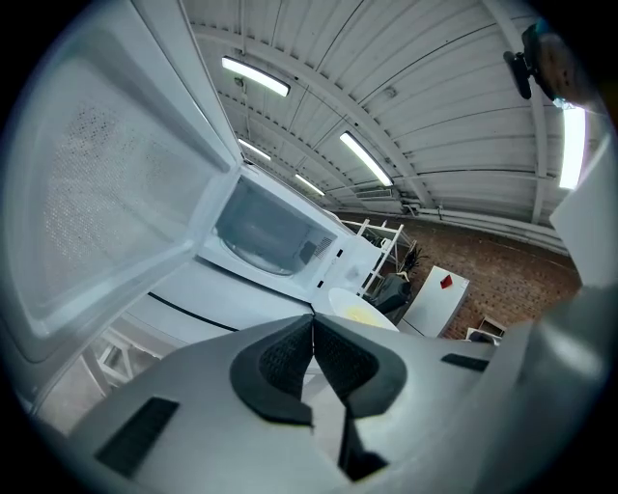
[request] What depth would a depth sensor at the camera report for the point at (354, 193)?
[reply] 3.70 meters
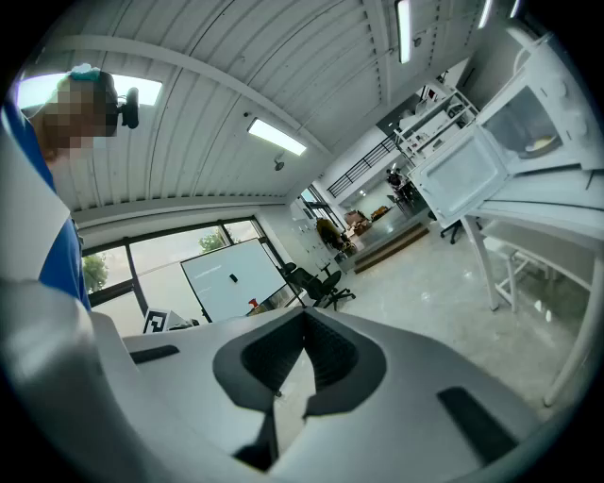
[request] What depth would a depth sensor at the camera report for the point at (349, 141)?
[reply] 3.04 meters
